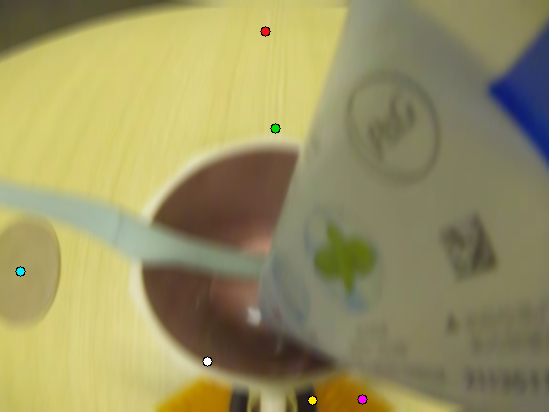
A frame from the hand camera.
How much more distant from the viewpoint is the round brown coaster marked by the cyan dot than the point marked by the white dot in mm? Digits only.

101

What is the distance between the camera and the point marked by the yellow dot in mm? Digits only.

86

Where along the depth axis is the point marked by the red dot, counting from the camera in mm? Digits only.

290

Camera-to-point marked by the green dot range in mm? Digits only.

226

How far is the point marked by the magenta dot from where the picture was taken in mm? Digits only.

84

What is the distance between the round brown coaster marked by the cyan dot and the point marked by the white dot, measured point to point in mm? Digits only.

208

